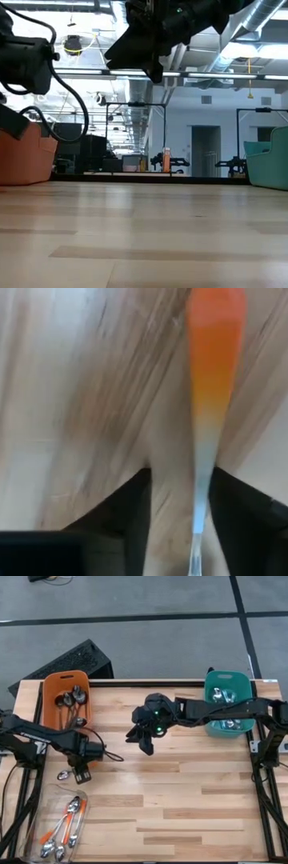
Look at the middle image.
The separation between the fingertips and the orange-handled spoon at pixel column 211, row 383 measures 4.5 centimeters.
